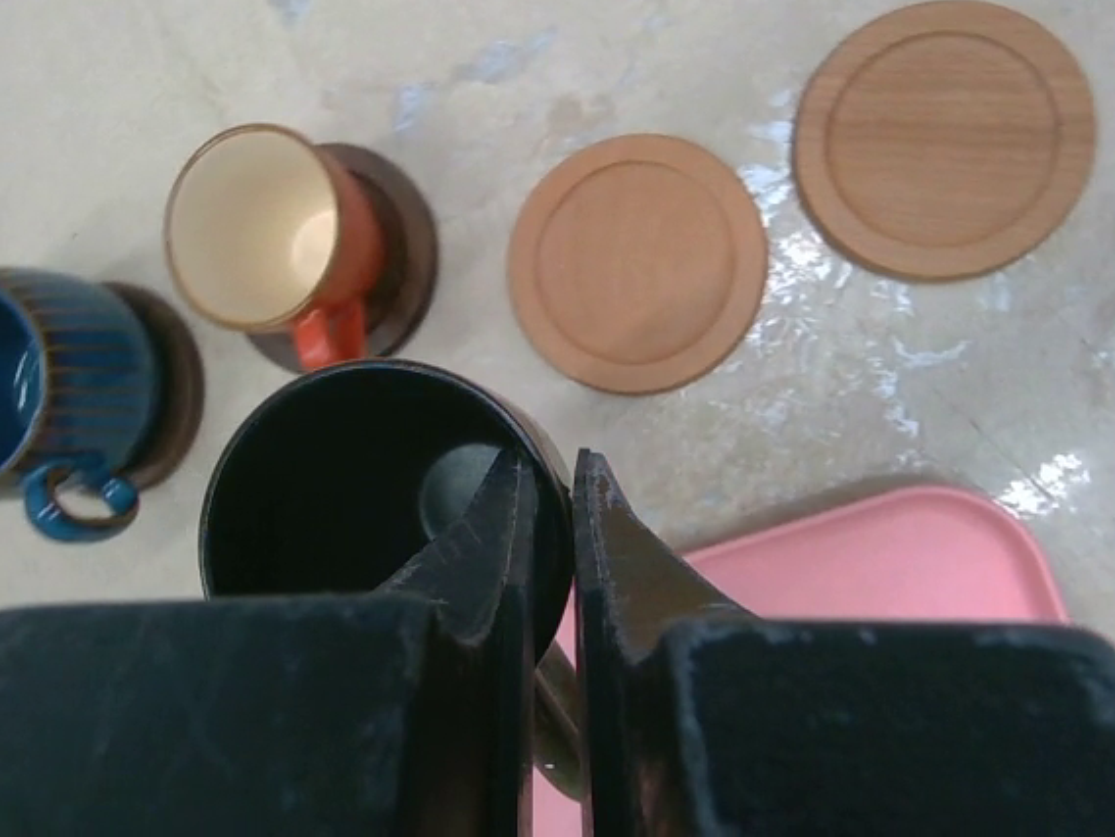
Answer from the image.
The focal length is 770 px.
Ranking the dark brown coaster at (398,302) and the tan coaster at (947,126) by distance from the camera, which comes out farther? The dark brown coaster
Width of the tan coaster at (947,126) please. 0.089 metres
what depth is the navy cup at 0.247 metres
